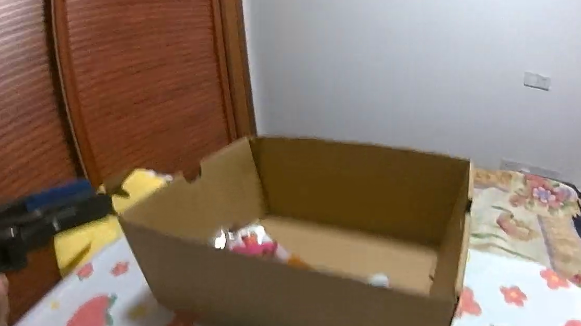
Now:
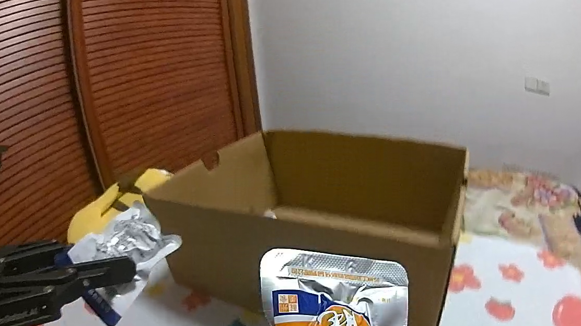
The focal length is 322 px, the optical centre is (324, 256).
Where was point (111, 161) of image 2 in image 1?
[97, 162]
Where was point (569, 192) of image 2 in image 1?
[569, 191]
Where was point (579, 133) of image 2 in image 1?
[578, 130]
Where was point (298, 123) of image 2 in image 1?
[292, 117]
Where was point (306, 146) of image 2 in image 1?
[296, 153]
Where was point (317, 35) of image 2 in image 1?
[312, 28]
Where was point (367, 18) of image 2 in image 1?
[363, 11]
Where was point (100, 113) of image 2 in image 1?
[86, 113]
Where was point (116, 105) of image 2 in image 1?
[102, 104]
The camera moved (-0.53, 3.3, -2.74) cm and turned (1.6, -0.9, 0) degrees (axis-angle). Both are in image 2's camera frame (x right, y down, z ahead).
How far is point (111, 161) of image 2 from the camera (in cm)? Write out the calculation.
Same point in image 1: (97, 162)
Lens distortion: too large to triangulate
Depth ≈ 78.0 cm
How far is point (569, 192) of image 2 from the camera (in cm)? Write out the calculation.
Same point in image 1: (569, 191)
Lens distortion: too large to triangulate
Depth ≈ 106.3 cm
